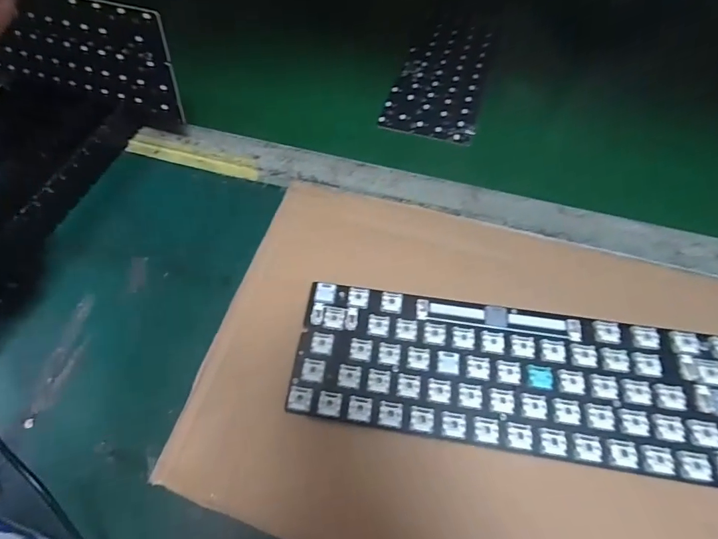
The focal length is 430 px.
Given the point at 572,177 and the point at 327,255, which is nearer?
the point at 327,255

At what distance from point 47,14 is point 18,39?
0.058 meters

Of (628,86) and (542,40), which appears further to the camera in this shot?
(542,40)

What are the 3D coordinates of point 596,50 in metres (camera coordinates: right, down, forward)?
(0.519, -0.483, 0.979)

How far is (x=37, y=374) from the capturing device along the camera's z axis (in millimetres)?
290

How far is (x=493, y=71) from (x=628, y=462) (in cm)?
116.0

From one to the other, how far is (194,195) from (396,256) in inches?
7.46

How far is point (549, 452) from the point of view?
258 millimetres

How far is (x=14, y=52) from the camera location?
1.274ft

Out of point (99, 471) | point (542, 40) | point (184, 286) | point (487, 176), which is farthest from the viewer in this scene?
point (487, 176)

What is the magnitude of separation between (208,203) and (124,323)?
0.125m

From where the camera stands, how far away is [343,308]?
0.993 feet

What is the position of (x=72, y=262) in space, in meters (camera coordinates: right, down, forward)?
(-0.237, -0.006, 0.340)

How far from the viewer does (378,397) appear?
0.896 feet

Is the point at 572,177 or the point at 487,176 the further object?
the point at 487,176

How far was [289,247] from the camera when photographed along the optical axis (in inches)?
13.36

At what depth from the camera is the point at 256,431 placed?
0.270 meters

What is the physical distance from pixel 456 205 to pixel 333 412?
205 millimetres

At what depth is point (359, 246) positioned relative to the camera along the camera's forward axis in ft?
1.138

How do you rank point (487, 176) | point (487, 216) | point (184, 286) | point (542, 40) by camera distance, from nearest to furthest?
point (184, 286) → point (487, 216) → point (542, 40) → point (487, 176)

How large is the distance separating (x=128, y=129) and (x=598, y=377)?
17.60 inches

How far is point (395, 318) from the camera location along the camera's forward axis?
301 millimetres

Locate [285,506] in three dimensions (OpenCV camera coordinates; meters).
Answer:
(-0.045, 0.143, 0.258)
